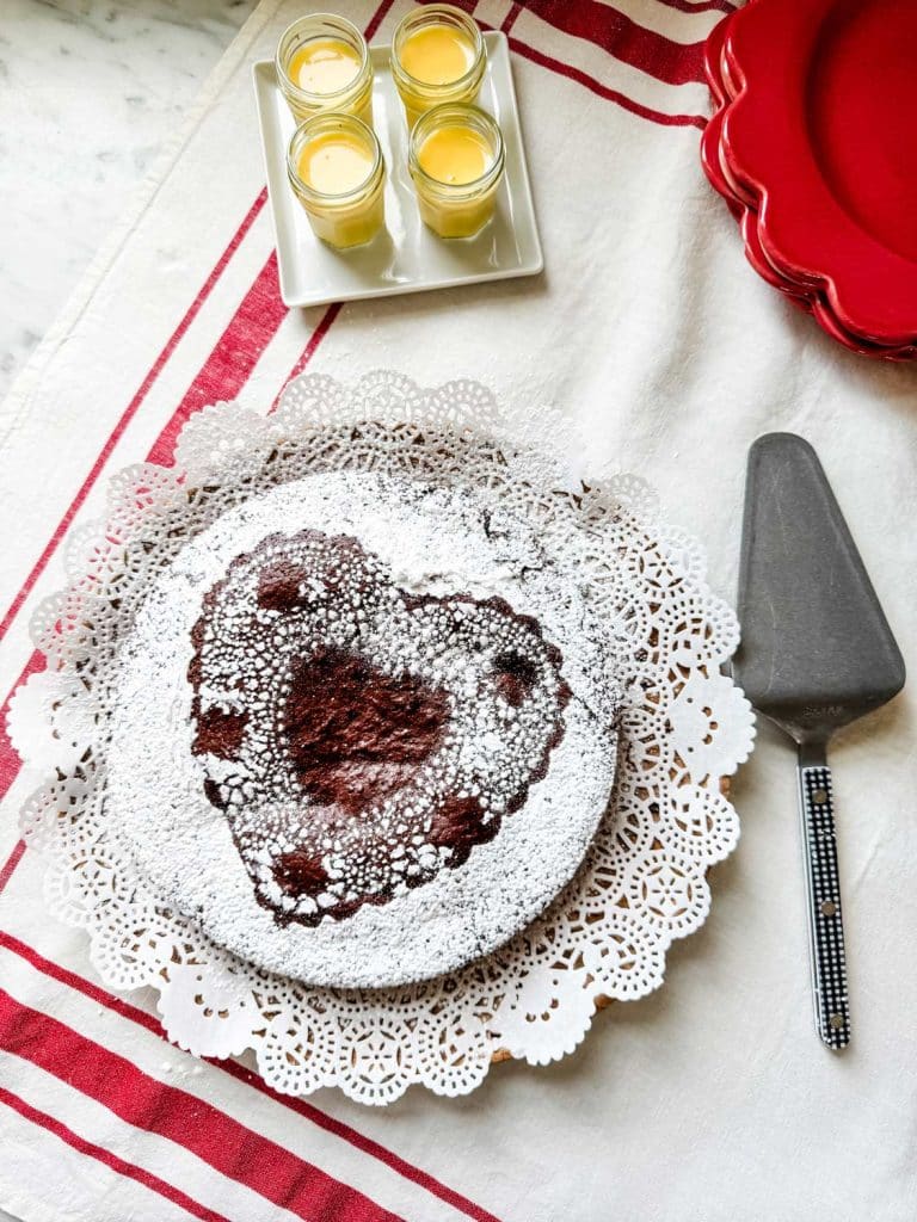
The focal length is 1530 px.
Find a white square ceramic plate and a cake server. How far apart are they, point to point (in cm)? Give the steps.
White square ceramic plate: at (402, 218), depth ≈ 72.3 cm
Cake server: at (812, 667), depth ≈ 67.3 cm
Offset across the image ≈ 27.7 cm
Depth offset = 72.3 − 67.3 = 5.0 cm
Total distance = √(offset across the image² + depth offset²) = √(27.7² + 5.0²) = 28.1 cm
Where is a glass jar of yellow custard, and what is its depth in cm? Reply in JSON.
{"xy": [339, 177], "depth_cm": 70.7}
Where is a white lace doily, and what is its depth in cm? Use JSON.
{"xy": [621, 856], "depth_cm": 65.1}
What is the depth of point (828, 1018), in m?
0.670
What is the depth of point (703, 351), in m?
0.718
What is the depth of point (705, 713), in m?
0.655
